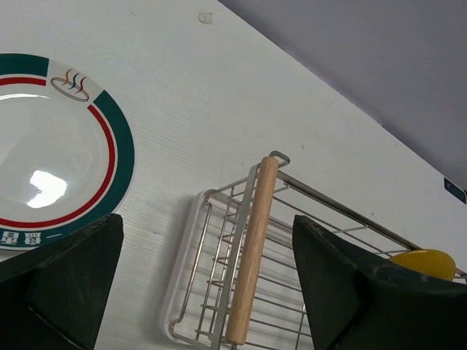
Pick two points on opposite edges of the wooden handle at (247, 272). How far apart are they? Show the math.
Physical span ≈ 14.2 cm
Edge pixels: (234, 344), (269, 157)
Span in pixels = sqrt((269 - 234)^2 + (344 - 157)^2) = 190 px
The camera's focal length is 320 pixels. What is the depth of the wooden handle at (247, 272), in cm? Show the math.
Distance = focal length * physical span / span in pixels = 320 * 14.2 / 190 = 23.9 cm
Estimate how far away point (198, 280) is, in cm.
38.9
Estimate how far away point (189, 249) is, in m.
0.391
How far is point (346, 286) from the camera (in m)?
0.084
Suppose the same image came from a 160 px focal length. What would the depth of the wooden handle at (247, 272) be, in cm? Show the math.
Distance = focal length * physical span / span in pixels = 160 * 14.2 / 190 = 12.0 cm
